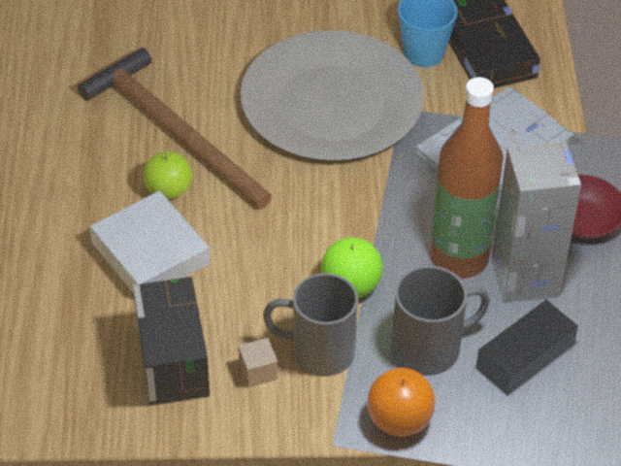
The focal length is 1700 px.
Which is closer to where the photo was taken from, the plate at (332, 94) or the mug at (317, 338)?
[1] the plate
[2] the mug
[2] the mug
Estimate the camera's range to point (504, 194).
[1] 2.05 meters
[2] 1.03 meters
[1] 2.05 meters
If I'm looking through this camera, how far away is the box at (172, 341)?
[1] 1.98 meters
[2] 6.35 meters
[3] 11.38 meters
[4] 3.55 meters
[1] 1.98 meters
Figure out whether the cube at (258, 362) or point (472, 68) is nearer the camera.
[1] point (472, 68)
[2] the cube at (258, 362)
[2] the cube at (258, 362)
Between the plate at (332, 94) and point (441, 9), how far is it?
[1] 0.20 meters
[2] 0.09 meters
[1] 0.20 meters
What's the z-distance of point (462, 22) from the camera?
[1] 3.47 meters
[2] 2.40 meters
[2] 2.40 meters
